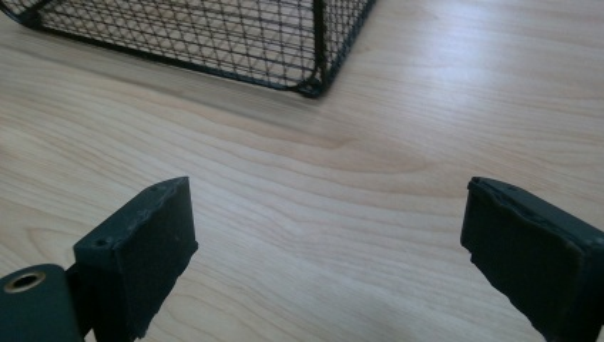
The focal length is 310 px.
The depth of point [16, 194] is 19 centimetres.
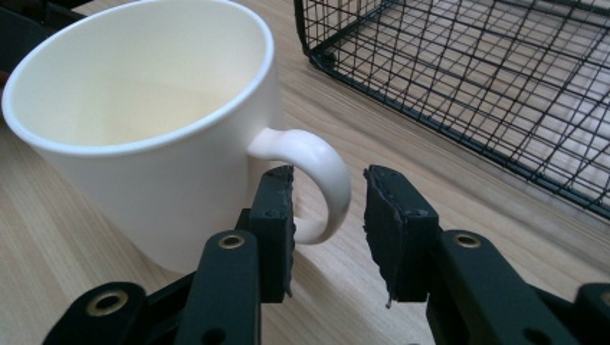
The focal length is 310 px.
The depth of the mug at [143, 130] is 14 centimetres.
